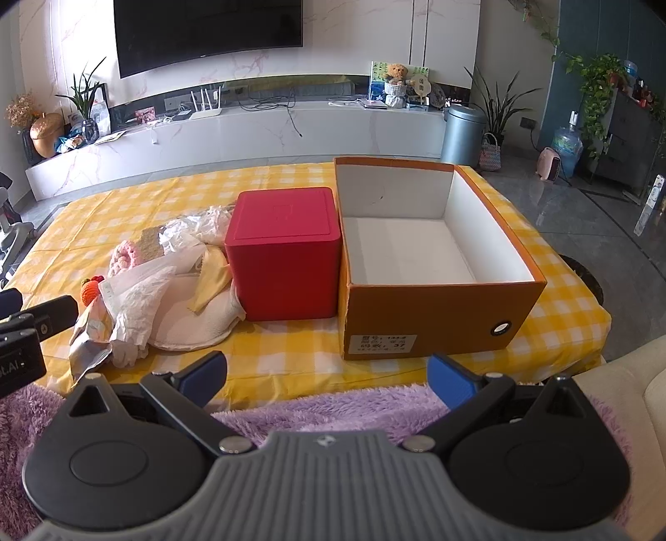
Taking depth into account, what's the distance between point [319, 89] and point [416, 154]? Reply in plain English. ~2.5 feet
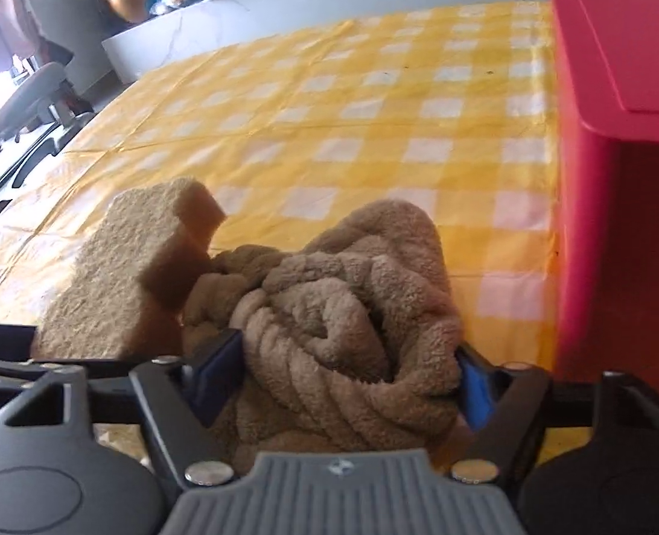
Taking depth into account, what's the distance between point [389, 158] and point [102, 11]? Reply in plain English. ~8.2 feet
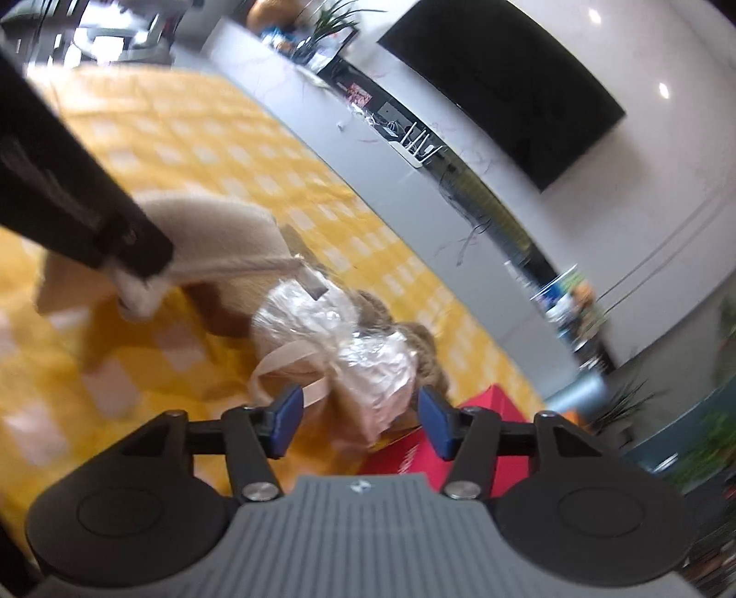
Taking depth into account, what's the distance between point [480, 120] and point [244, 517]? Reply in plain English. ~5.9 feet
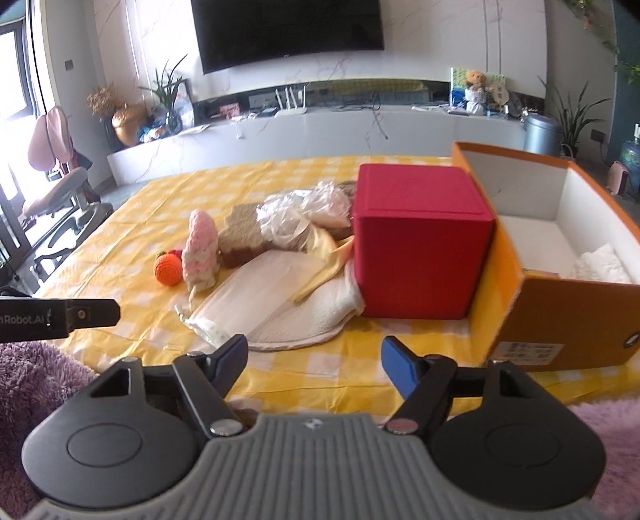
Taking depth into account, what's the distance between point [541, 311] and point [224, 41]? Reply in plain English. ~6.9 feet
